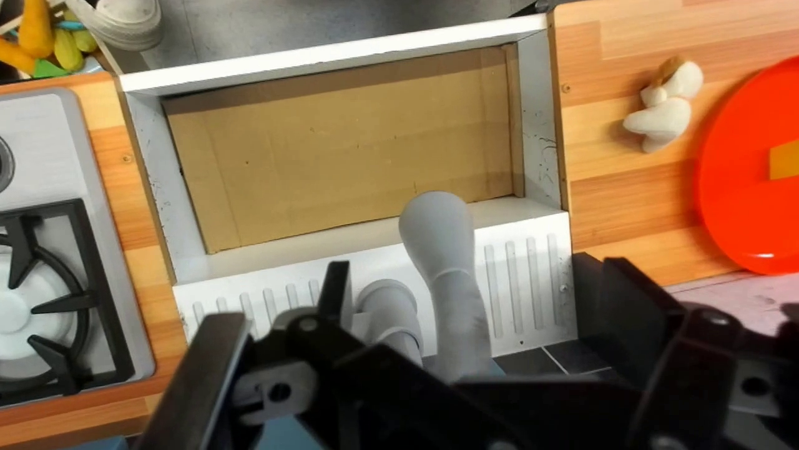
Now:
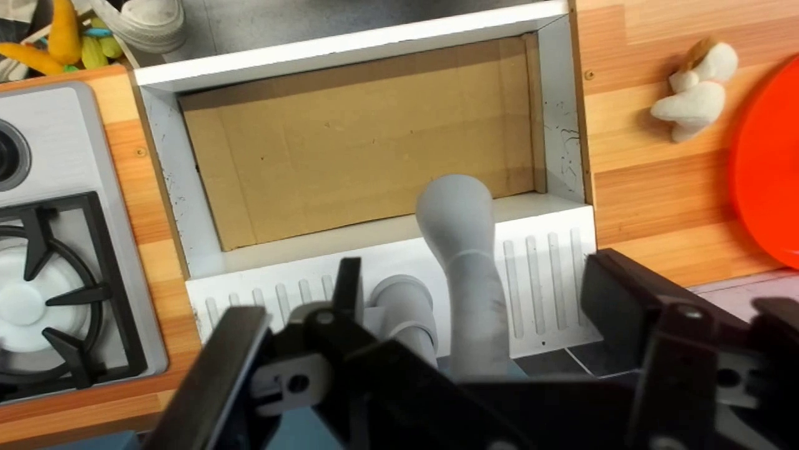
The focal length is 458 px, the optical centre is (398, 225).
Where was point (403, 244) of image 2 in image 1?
[388, 249]
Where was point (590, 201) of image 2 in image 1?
[566, 207]
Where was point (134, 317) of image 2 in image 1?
[121, 323]
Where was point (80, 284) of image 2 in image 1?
[66, 291]
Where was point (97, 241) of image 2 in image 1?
[83, 248]
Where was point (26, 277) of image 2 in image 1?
[11, 285]
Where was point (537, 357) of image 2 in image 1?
[515, 356]
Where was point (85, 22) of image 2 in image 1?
[57, 14]
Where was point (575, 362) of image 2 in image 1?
[551, 360]
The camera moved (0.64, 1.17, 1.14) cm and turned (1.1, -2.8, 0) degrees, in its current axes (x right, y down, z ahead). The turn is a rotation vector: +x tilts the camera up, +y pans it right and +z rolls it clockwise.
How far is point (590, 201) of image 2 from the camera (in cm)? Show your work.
In image 1: (566, 207)
Lens distortion: small
With the camera's turn undone = (566, 207) rotated by (-1.1, 2.8, 0) degrees = (592, 216)
Shift in y = 216 - 201 = 15 px
Pixels from centre = 216 - 225 = -9 px
Depth = (focal length * move down - pixels from centre * move ahead) / shift = (458 * 1.17 - (-9) * 1.14) / 15 = (535.86 - (-10.26)) / 15 = 546.12 / 15 = 36.4 cm
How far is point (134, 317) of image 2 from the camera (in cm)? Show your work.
In image 1: (121, 323)
Lens distortion: small
With the camera's turn undone = (121, 323) rotated by (-1.1, 2.8, 0) degrees = (150, 329)
Shift in x = 150 - 134 = 16 px
Pixels from centre = 150 - 398 = -248 px
Depth = (focal length * move right - pixels from centre * move ahead) / shift = (458 * 0.64 - (-248) * 1.14) / 16 = (293.12 - (-282.72)) / 16 = 575.84 / 16 = 36.0 cm
